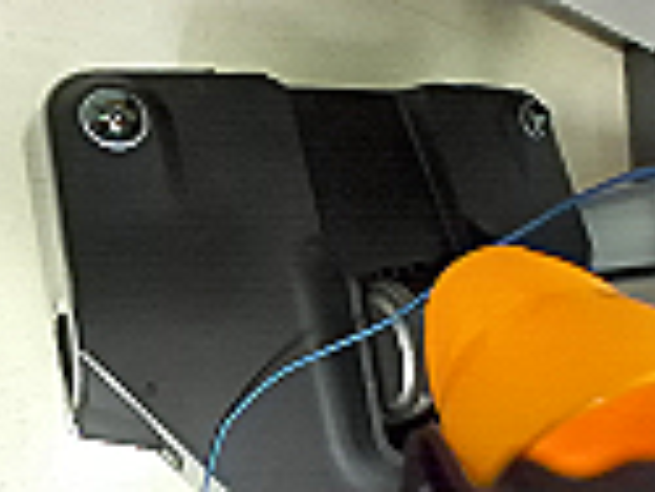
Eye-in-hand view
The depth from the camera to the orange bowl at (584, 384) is 0.104 m.
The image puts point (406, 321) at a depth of 0.386 m.
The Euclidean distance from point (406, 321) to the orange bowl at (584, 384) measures 0.284 m.
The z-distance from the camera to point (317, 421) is 0.417 m.
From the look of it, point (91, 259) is 0.401 m from the camera.
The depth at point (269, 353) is 0.424 m.
